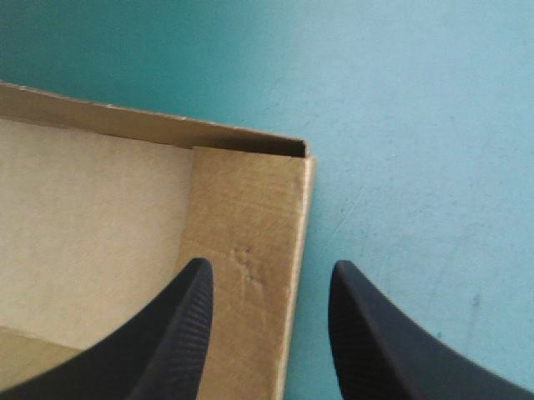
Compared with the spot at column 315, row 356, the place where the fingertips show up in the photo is higher.
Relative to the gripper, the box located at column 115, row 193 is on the left.
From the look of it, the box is 344 mm from the camera.
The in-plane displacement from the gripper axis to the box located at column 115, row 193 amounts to 127 mm to the left and 59 mm down.
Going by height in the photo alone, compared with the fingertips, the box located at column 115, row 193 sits higher.
